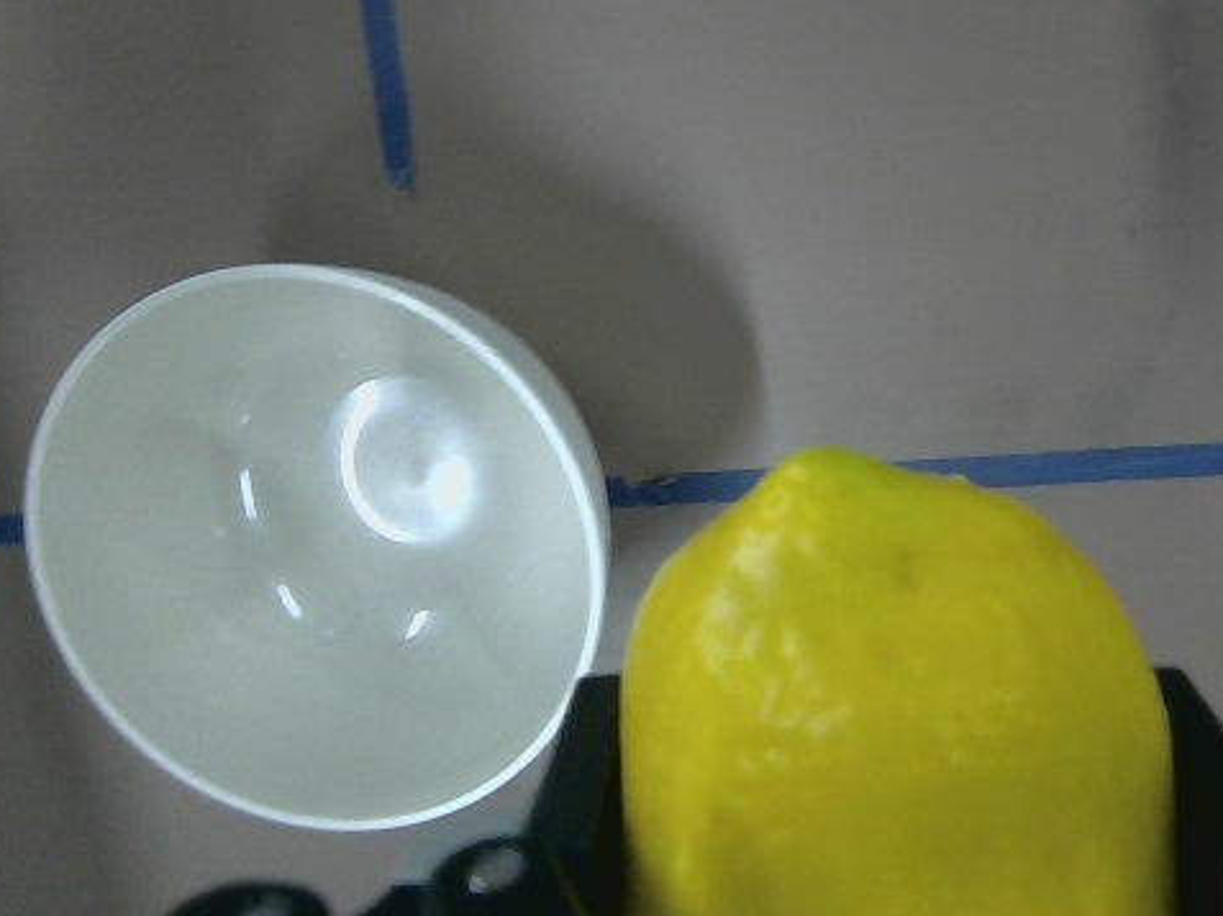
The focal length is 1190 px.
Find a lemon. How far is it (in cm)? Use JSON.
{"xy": [890, 696], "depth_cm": 12.0}
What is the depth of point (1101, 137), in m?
0.328
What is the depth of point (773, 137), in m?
0.337
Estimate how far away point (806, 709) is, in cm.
12.0
